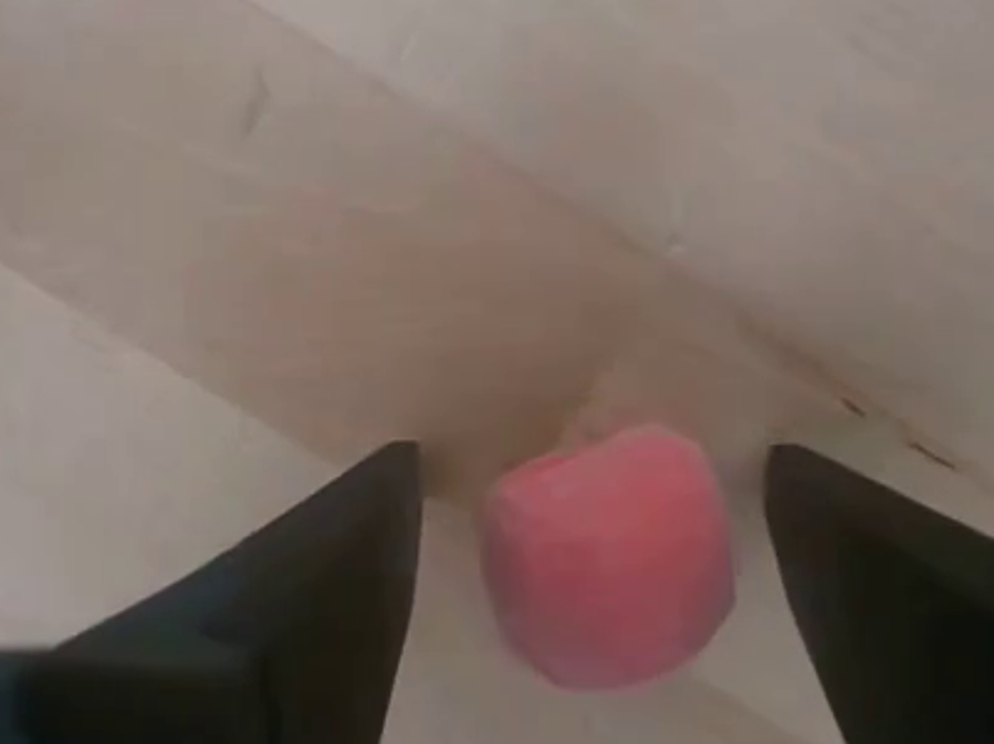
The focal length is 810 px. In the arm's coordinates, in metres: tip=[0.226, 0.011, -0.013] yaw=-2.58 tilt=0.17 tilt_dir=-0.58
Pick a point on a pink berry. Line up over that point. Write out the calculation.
Pink berry: at (609, 552)
Going straight down, the gripper lands at: (614, 479)
Gap right in the image ≈ 0.000 m
Gap up in the image ≈ -0.012 m
Image right, in the arm's axes = (cos(yaw), sin(yaw)) = (cos(-2.58), sin(-2.58)) = (-0.846, -0.533)
Image up, in the arm's axes = (-sin(yaw), cos(yaw)) = (0.533, -0.846)
Move = gap right × image right + gap up × image up = 0.000 × (-0.846, -0.533) + (-0.012) × (0.533, -0.846) = (-0.006, 0.010) m
New position = tip + move = (0.226, 0.011) + (-0.006, 0.010) = (0.220, 0.021) m
Length of the move = √((-0.006)² + 0.010²) = 0.012 m
Lined up already (within 0.02 m)? 0.012 < 0.02, so yes
